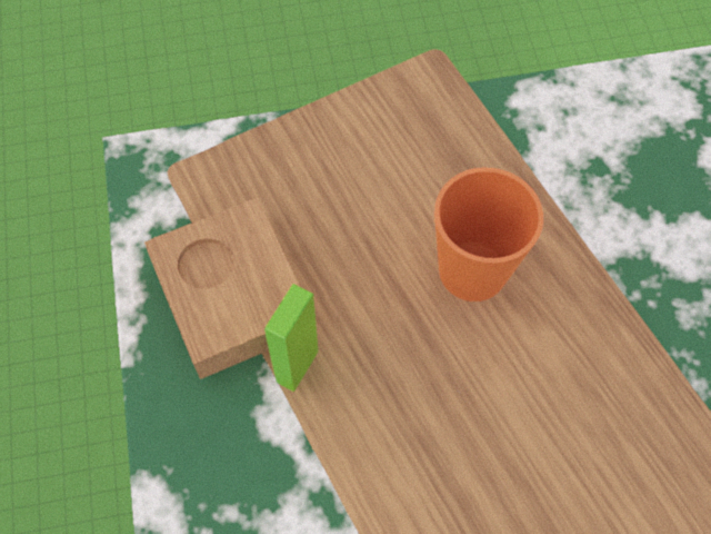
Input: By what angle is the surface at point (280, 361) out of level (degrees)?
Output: 90°
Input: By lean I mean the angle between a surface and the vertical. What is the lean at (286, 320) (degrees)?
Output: 89°
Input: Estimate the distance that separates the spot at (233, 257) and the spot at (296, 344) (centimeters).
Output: 9.6 centimeters
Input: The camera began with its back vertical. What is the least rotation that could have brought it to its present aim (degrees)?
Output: 64°
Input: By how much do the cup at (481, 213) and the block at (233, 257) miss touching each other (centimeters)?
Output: 9.1 centimeters
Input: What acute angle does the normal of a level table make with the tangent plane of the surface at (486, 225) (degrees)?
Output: 7°
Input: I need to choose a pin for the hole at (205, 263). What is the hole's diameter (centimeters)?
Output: 3.7 centimeters
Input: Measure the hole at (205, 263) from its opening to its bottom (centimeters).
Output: 0.6 centimeters
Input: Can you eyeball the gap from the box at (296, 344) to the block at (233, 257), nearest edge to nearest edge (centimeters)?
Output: 0.4 centimeters
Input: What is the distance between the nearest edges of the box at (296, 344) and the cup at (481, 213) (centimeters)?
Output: 8.9 centimeters
